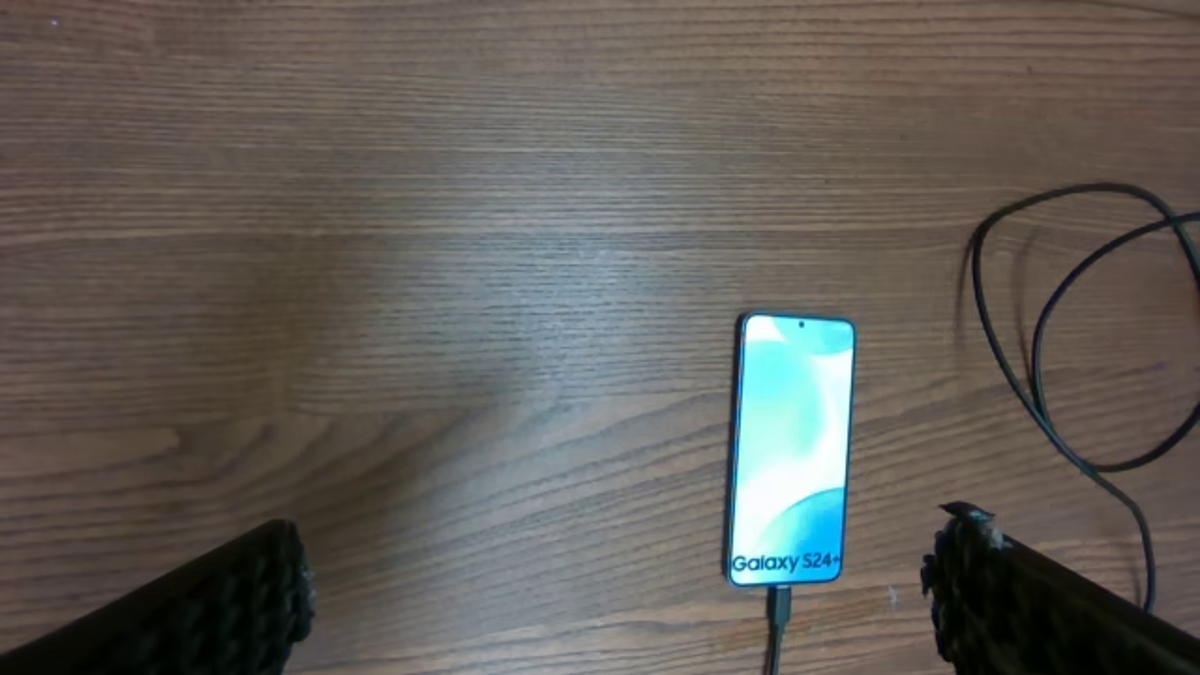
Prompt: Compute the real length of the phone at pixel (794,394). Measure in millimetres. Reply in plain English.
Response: I'd guess 158mm.

